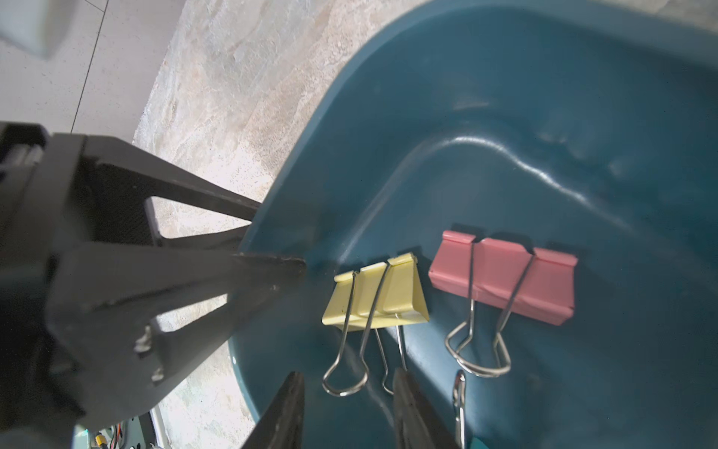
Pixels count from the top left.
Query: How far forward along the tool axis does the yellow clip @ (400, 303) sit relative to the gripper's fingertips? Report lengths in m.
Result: 0.030 m.
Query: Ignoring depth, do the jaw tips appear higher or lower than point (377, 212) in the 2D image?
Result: Lower.
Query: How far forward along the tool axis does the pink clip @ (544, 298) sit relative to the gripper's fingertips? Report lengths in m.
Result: 0.012 m.
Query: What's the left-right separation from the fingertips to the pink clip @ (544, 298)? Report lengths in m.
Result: 0.072 m to the right.
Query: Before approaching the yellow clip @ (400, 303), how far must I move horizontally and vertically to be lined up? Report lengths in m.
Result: 0.023 m to the right, 0.010 m up.
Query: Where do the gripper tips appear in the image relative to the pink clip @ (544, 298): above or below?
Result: Below.
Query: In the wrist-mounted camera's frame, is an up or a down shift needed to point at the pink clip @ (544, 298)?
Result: Up.
